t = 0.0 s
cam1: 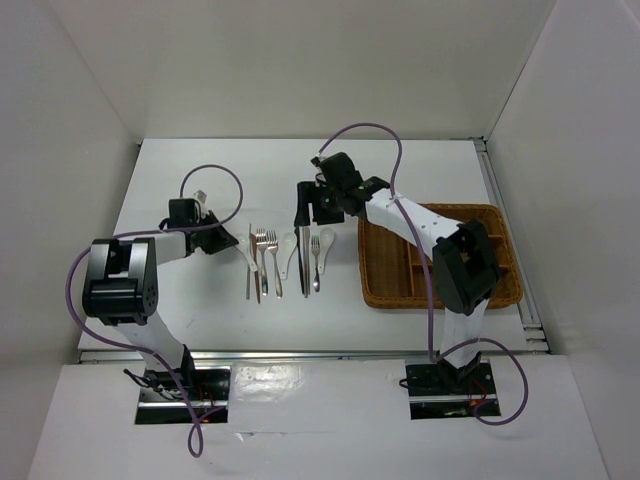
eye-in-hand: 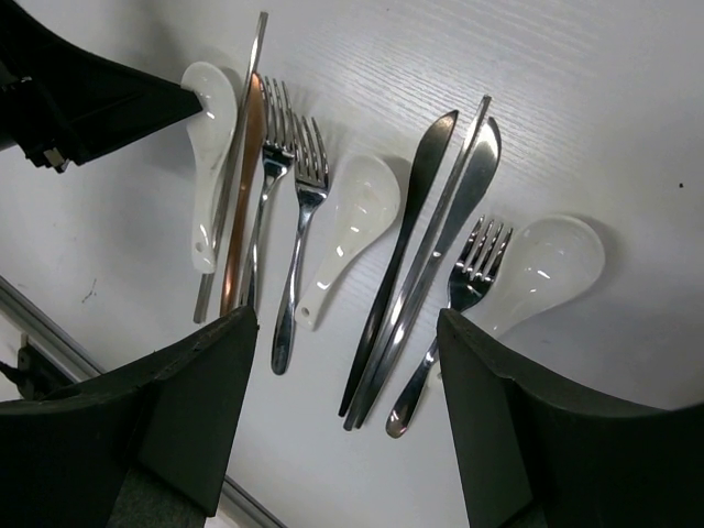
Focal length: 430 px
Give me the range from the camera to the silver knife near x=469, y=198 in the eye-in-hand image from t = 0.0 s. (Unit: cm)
It's roughly 23.5 cm from the lens.

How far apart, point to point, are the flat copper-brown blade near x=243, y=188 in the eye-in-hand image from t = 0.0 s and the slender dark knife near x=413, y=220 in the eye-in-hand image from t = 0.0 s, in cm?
approx 12.5 cm

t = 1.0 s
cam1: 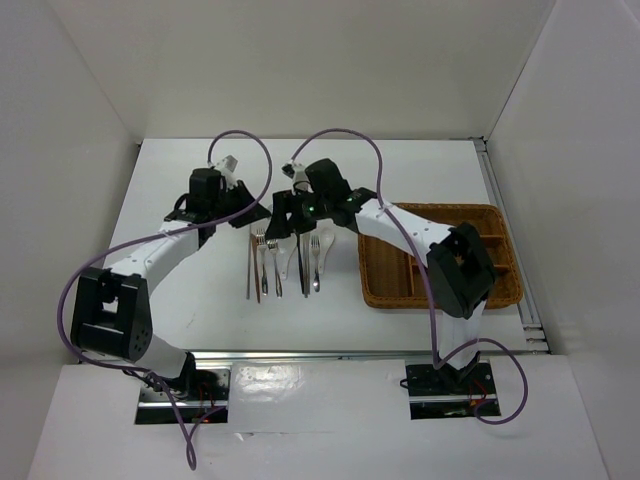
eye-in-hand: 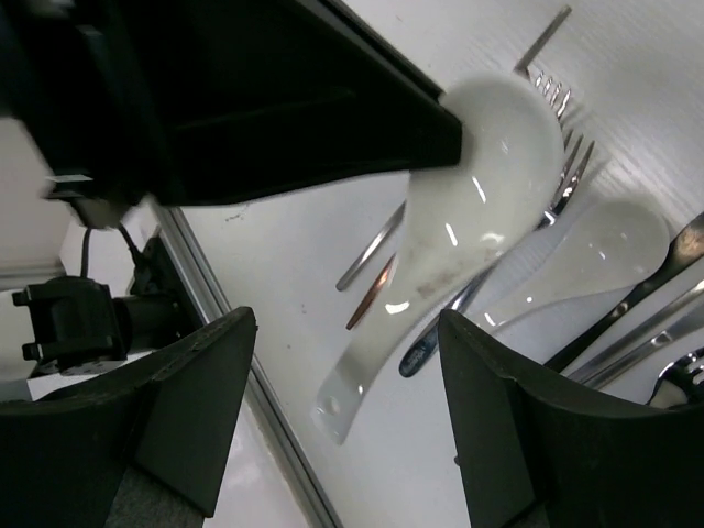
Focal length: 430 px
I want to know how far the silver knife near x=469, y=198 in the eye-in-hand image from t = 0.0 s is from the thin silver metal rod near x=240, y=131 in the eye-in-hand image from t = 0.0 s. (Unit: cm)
I'd say 16.1 cm.

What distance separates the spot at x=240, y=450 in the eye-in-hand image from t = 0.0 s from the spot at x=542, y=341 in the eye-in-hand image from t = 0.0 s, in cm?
27.0 cm or so.

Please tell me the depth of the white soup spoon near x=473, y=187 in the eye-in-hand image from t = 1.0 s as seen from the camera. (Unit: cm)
It's roughly 12.6 cm from the lens.

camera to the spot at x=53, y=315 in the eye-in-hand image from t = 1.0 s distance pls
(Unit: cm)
36.0 cm or so.

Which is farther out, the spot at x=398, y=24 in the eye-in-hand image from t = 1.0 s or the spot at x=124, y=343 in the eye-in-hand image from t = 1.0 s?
The spot at x=124, y=343 in the eye-in-hand image from t = 1.0 s is further away.

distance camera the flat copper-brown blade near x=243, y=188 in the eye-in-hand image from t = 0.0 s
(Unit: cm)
Around 30.1 cm.

